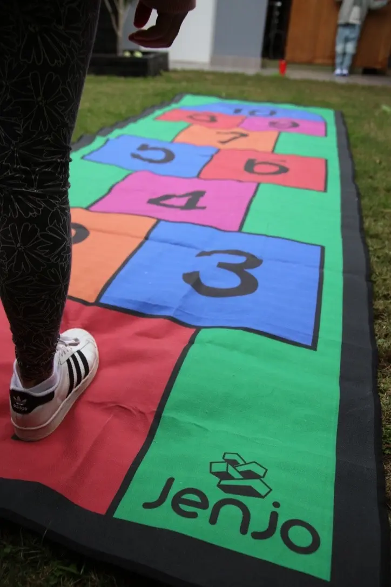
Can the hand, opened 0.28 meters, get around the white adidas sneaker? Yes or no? Yes
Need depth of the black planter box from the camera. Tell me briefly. About 3.79 meters.
